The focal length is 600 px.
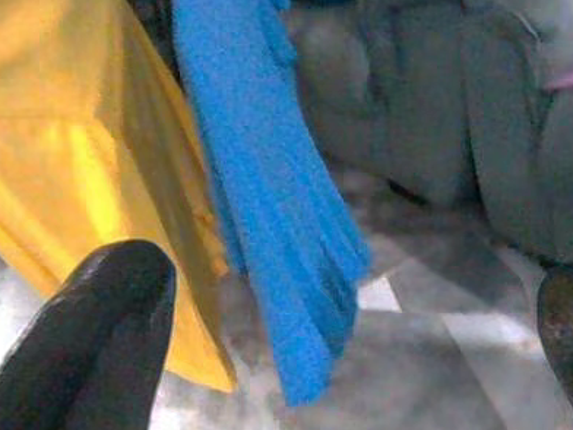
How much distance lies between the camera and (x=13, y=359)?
0.069m

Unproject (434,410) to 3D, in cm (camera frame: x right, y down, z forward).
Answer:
(23.2, 30.6, 89.3)

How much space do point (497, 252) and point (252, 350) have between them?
0.505 meters

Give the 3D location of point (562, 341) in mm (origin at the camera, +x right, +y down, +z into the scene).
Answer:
(45, 21, 92)

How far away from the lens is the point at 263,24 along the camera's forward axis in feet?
2.592

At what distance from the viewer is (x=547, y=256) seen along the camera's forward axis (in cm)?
97.6

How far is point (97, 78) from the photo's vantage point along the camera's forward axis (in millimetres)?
628

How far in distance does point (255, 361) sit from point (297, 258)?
419mm

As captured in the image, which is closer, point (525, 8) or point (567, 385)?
point (567, 385)

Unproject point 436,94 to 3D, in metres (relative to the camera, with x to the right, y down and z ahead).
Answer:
(0.258, -0.207, 1.007)

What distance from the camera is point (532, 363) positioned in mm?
912

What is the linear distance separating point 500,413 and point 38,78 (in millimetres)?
762

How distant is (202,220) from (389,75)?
0.467m

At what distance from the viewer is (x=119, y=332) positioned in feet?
0.243

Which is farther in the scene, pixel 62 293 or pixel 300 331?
pixel 300 331

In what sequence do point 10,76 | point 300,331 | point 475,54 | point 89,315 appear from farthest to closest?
point 475,54
point 300,331
point 10,76
point 89,315

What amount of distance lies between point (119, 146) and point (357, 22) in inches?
23.41

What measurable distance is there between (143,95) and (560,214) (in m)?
0.618

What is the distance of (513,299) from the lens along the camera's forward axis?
3.344 feet

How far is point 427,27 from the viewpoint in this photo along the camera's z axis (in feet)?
3.087

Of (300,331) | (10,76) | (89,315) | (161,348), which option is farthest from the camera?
(300,331)

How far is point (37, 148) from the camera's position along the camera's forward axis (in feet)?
1.765

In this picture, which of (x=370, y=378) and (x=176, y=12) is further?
(x=370, y=378)
